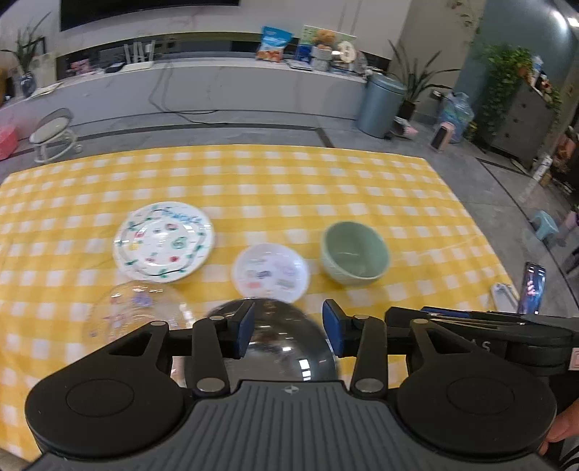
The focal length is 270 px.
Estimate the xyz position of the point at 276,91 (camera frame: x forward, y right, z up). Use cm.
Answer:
(148.6, -8.7, 92.9)

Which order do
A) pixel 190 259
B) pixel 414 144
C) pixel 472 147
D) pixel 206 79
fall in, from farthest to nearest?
pixel 472 147 > pixel 414 144 > pixel 206 79 > pixel 190 259

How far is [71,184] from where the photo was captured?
0.393m

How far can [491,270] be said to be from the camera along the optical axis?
0.447 metres

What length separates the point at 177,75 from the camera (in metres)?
1.244

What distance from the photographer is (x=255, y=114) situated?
1533 millimetres

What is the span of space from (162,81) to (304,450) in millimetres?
1717

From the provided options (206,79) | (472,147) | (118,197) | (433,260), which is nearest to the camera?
(118,197)

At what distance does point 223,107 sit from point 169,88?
366mm

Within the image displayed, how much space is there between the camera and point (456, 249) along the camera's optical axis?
465 millimetres

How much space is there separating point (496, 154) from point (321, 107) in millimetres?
2189

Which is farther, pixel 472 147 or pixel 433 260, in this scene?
pixel 472 147

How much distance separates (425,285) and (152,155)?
562 mm

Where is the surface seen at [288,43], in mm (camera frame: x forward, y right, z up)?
(1440, -14, 1309)

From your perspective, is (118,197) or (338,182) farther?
(338,182)

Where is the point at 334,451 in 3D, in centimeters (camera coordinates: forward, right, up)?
(4.0, 0.8, -4.0)

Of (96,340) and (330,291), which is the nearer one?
(96,340)

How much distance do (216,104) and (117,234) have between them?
1.417 meters

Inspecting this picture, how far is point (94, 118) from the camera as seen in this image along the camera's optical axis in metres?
1.250

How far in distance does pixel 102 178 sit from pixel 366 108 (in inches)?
62.53

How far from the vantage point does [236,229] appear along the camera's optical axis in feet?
1.308

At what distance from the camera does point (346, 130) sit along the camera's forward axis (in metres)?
1.599

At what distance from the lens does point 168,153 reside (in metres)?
0.491
